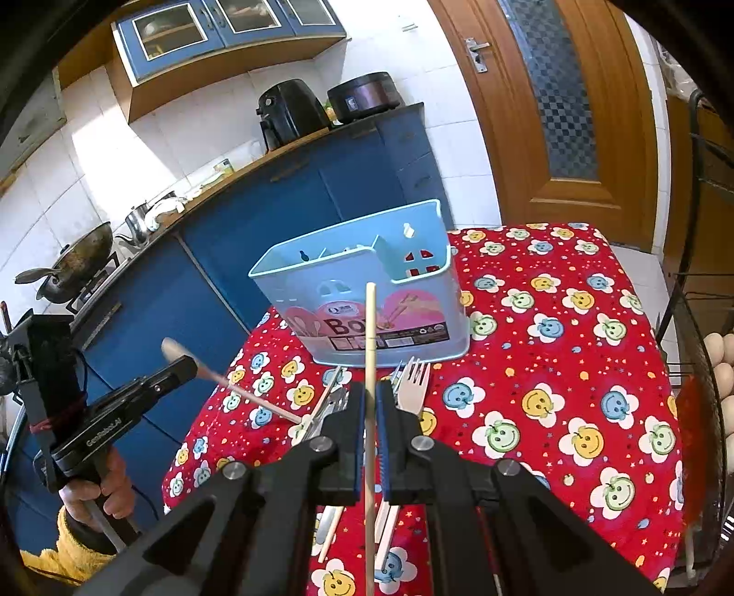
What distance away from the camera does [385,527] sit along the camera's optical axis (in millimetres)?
172

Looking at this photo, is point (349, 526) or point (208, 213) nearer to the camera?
point (349, 526)

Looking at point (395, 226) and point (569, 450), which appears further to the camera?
point (395, 226)

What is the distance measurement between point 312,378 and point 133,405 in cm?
22.1

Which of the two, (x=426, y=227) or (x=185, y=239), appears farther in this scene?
(x=185, y=239)

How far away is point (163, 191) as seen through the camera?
0.824 meters

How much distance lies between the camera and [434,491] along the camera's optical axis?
0.060m

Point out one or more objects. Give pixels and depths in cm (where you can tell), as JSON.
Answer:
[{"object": "wooden chopstick", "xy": [370, 321]}, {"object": "thin wooden stick", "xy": [257, 400]}, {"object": "light blue utensil box", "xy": [298, 284], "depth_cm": 24.8}, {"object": "pale fork", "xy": [413, 385], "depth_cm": 24.9}, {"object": "black wire rack", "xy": [707, 321]}]

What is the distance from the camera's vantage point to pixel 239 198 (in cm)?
63.7

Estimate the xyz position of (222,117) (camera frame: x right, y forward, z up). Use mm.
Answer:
(-660, 907, 919)

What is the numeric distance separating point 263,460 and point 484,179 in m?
1.505

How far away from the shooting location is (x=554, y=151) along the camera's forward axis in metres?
0.889

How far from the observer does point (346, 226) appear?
0.874 feet

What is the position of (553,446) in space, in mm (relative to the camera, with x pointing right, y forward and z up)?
(144, 168, -99)

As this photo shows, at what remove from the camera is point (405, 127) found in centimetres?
107.6

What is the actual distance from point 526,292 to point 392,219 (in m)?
0.182

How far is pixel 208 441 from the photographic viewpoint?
1.033 feet

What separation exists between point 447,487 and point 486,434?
0.170 m
